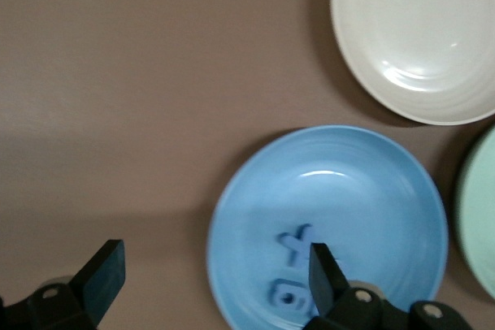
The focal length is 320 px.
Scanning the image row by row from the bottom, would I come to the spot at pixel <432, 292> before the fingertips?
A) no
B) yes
B) yes
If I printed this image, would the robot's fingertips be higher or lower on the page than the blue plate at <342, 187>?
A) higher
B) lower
B) lower
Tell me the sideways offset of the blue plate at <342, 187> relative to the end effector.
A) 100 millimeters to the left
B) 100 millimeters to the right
B) 100 millimeters to the right
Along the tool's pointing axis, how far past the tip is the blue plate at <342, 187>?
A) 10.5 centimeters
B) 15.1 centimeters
A) 10.5 centimeters
